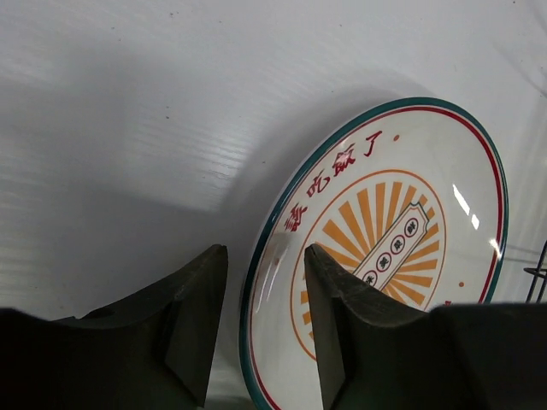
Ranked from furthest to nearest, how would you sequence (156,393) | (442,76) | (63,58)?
(442,76), (63,58), (156,393)

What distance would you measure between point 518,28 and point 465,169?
0.336 ft

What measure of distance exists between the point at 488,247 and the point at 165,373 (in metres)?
0.235

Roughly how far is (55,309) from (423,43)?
20.9cm

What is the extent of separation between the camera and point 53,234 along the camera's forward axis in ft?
0.371

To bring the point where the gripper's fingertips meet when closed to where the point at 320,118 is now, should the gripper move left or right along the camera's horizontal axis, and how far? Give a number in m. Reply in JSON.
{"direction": "right", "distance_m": 0.027}

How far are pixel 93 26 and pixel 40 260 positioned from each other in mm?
80

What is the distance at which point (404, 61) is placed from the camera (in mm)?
173

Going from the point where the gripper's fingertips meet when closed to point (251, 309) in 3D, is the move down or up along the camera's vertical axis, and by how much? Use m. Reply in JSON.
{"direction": "down", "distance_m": 0.026}

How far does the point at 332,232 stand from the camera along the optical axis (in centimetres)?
16.9

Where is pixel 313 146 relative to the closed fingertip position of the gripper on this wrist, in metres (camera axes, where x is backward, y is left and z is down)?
(-0.007, -0.023, -0.046)

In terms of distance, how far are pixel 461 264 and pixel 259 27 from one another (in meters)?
0.199

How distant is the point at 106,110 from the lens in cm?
11.3

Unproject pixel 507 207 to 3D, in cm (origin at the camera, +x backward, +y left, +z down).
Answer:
(-22.2, -15.5, -0.1)

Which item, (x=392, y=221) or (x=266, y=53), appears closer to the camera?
(x=266, y=53)

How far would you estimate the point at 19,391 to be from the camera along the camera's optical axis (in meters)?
0.035

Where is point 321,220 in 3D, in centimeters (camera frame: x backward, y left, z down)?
(-16.2, -2.2, 0.5)

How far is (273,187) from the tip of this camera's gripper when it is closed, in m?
0.027

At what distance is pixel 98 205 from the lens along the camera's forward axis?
11.8cm

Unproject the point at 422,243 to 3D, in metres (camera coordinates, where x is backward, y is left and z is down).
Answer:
(-0.209, -0.092, 0.021)

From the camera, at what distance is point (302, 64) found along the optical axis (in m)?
0.145

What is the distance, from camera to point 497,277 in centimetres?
23.9

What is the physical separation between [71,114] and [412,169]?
161mm

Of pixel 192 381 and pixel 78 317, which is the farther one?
pixel 78 317

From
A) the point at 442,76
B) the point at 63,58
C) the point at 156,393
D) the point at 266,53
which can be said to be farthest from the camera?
the point at 442,76

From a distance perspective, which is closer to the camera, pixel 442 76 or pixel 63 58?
pixel 63 58

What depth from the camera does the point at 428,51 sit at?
0.590 ft
